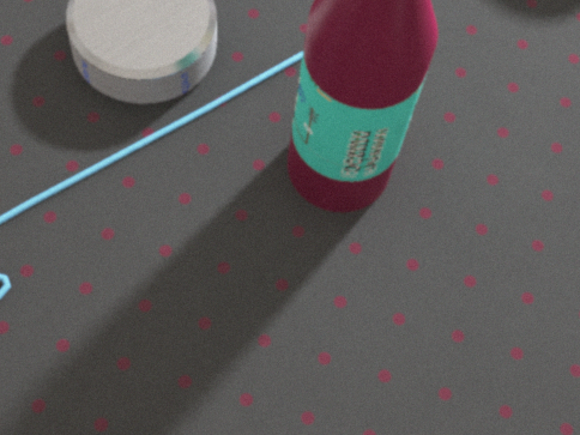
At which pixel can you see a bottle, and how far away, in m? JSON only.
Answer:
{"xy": [364, 59], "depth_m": 0.445}

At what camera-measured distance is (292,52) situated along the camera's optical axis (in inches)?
24.48

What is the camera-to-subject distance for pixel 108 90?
58.8 cm

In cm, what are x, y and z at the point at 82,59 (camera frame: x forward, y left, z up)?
(57.8, 11.6, 8.9)

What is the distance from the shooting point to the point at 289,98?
1.995 feet

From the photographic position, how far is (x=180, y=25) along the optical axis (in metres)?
0.582

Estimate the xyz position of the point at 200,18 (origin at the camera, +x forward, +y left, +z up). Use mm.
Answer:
(585, 51, 113)

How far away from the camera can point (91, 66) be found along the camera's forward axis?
574 mm

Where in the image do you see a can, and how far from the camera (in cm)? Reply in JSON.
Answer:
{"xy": [142, 29], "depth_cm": 57.9}

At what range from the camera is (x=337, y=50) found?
0.449m

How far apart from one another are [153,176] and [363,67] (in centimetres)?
17.6

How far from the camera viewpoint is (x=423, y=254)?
0.573 m

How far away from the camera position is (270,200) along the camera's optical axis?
580 mm
